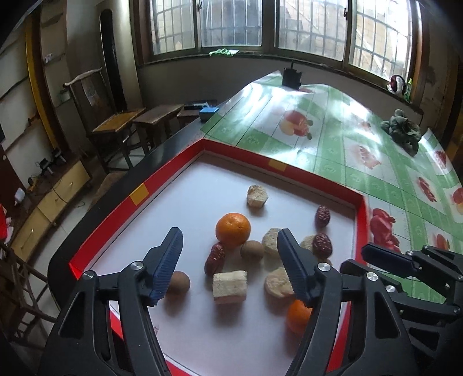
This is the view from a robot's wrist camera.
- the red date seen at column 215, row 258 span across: 1.6cm
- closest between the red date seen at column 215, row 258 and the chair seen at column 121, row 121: The red date
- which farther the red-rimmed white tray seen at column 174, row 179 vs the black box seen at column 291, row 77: The black box
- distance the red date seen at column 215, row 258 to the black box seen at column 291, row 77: 53.6cm
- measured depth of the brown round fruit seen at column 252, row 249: 15.5cm
